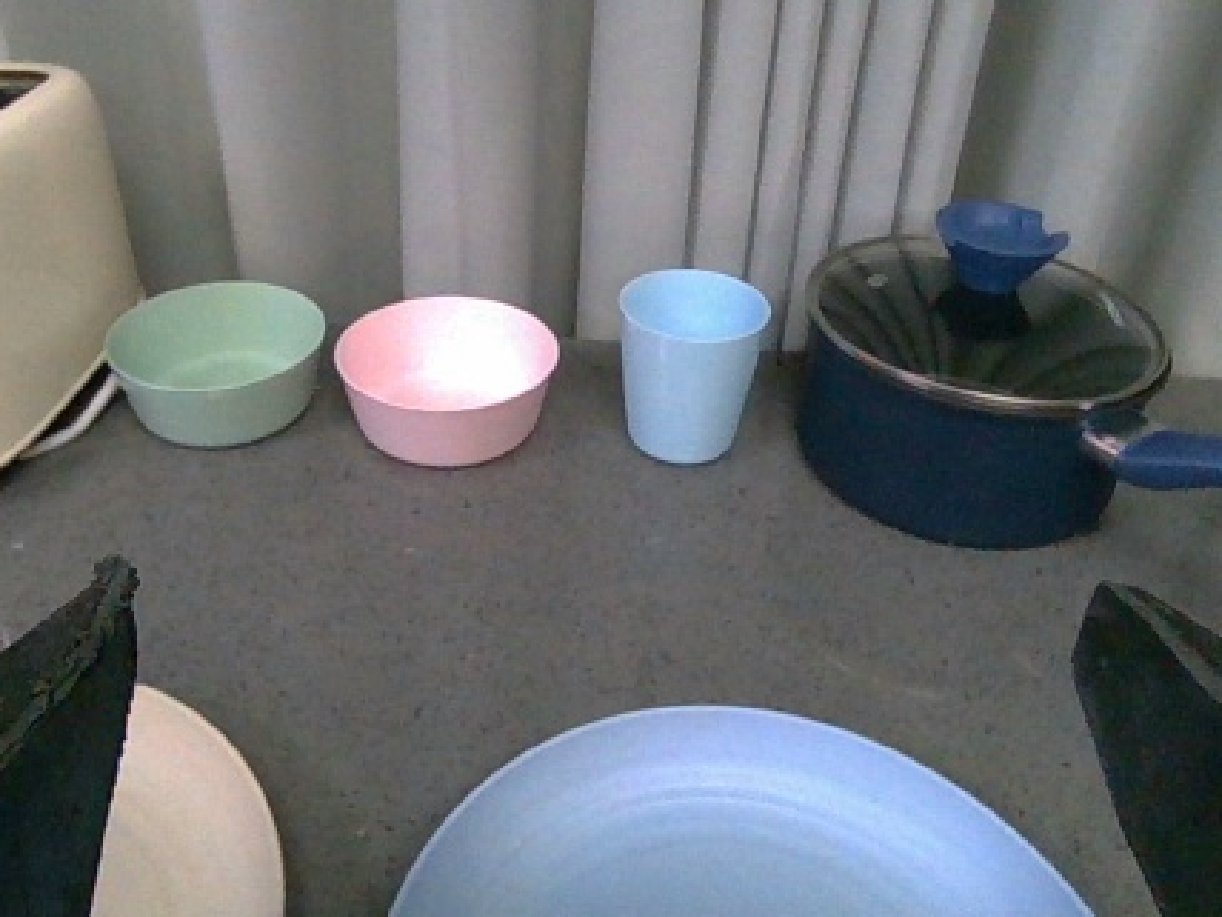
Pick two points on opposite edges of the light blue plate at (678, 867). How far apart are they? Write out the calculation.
Real span ~ 20.1 cm
Edge pixels: (415, 868), (1049, 868)
Apparent span = 1049 - 415 = 634 px
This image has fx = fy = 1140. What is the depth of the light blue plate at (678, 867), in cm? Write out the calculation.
Depth = focal length * real span / apparent span = 1140 * 20.1 / 634 = 36.1 cm
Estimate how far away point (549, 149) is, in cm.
65.8
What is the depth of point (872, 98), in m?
0.594
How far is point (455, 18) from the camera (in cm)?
58.8
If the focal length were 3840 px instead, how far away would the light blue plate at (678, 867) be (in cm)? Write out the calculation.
Depth = focal length * real span / apparent span = 3840 * 20.1 / 634 = 121.7 cm
